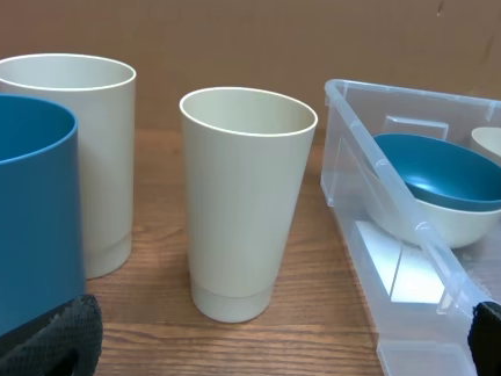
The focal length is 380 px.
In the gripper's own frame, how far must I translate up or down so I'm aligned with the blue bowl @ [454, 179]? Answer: Down 13.4 cm.
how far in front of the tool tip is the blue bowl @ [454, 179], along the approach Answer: 35.6 cm.
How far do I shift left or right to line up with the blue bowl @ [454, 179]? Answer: Right 20.7 cm.
